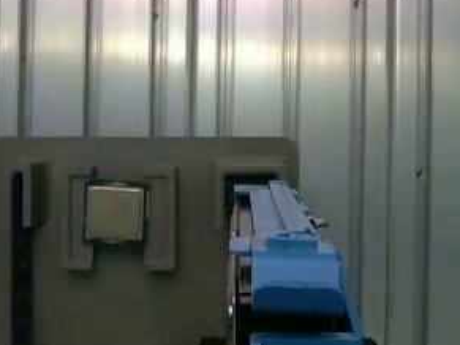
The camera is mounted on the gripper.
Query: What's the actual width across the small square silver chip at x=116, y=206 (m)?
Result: 0.033
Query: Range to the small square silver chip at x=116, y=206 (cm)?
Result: 35.4
